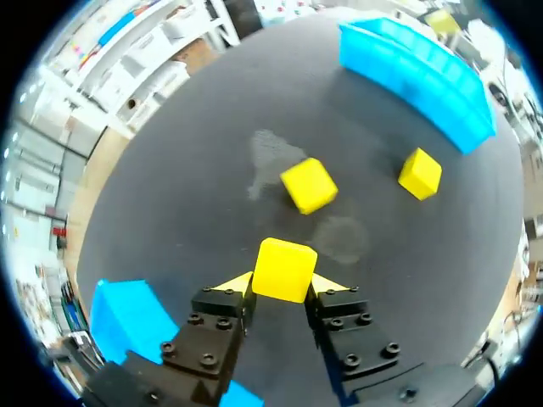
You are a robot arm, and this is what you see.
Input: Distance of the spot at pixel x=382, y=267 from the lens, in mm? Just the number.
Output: 136
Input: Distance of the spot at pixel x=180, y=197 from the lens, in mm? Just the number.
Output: 179
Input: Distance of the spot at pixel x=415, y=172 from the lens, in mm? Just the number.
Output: 118
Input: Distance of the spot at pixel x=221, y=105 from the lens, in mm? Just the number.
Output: 199
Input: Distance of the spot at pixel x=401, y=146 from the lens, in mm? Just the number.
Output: 154
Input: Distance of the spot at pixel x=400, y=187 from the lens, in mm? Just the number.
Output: 147
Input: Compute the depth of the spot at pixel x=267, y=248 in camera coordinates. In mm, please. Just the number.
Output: 96
